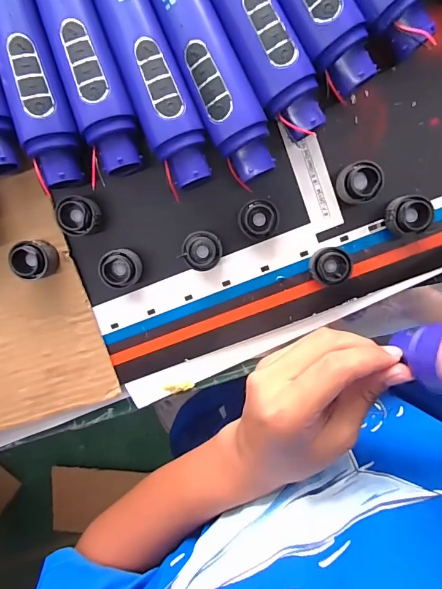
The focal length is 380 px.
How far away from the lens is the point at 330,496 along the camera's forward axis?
275 mm

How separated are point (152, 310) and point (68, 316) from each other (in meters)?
0.068

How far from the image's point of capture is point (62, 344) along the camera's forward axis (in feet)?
1.027

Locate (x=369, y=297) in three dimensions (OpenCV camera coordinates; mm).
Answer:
(118, 2, 302)

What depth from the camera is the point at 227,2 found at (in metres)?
0.243

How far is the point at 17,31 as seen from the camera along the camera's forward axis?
9.67 inches

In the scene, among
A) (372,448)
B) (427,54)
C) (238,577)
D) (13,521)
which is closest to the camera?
(238,577)

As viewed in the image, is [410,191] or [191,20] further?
[410,191]

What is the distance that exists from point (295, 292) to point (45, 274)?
0.191 metres

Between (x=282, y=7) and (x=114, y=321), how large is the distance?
9.95 inches

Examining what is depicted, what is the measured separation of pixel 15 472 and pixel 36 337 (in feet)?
3.599

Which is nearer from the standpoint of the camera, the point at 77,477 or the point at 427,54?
the point at 427,54

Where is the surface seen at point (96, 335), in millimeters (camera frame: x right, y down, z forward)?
(-102, 33, 311)

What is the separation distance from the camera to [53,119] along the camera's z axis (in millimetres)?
253

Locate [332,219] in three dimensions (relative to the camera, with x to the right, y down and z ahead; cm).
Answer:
(8.7, -5.8, 29.5)

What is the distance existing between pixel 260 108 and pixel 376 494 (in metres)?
0.276

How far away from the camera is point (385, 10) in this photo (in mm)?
236

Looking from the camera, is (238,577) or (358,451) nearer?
(238,577)

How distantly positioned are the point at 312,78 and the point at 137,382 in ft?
0.860

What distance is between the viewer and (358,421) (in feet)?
0.785

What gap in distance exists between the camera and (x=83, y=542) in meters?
0.356

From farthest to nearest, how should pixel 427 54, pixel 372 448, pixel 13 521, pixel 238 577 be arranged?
pixel 13 521 → pixel 372 448 → pixel 427 54 → pixel 238 577

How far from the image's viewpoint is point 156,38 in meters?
0.249
